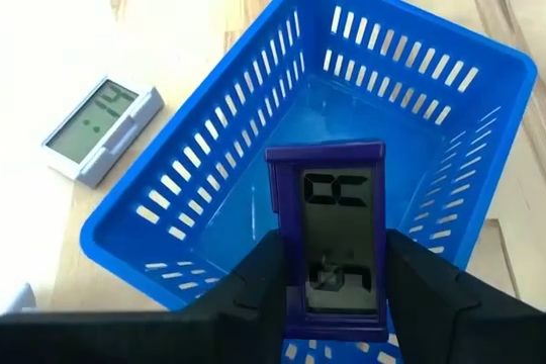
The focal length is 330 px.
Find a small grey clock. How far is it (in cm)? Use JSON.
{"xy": [101, 125], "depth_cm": 16.8}
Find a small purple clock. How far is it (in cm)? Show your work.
Location: (335, 243)
Edges: (284, 244), (384, 241)
Span in the image = √((384 - 284)² + (244 - 241)²) = 100 px
Actual span ≈ 2.8 cm
Distance from the camera = focal length × actual span / span in the image = 330 × 2.8 / 100 = 9.2 cm
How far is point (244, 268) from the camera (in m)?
0.077
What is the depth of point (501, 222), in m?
0.170
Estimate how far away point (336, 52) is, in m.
0.179
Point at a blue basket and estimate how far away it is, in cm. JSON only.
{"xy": [215, 172], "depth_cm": 15.3}
